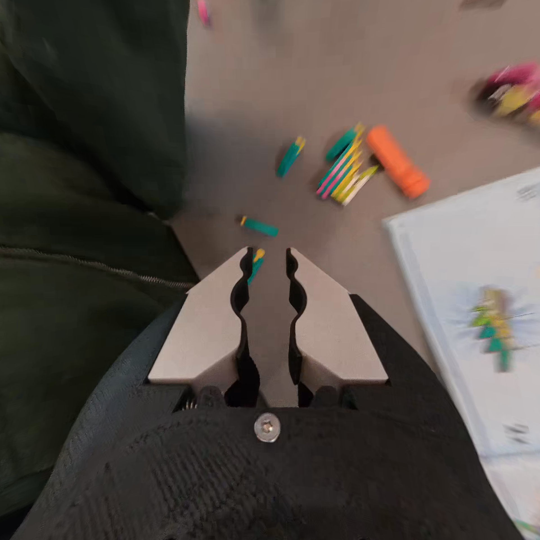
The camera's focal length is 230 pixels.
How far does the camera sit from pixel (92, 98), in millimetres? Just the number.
157
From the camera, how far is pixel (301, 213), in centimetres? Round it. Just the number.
22
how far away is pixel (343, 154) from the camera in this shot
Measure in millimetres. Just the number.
207
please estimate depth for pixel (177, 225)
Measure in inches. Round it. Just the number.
10
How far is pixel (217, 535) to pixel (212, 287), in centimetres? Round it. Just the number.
7
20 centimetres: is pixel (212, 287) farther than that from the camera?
No.
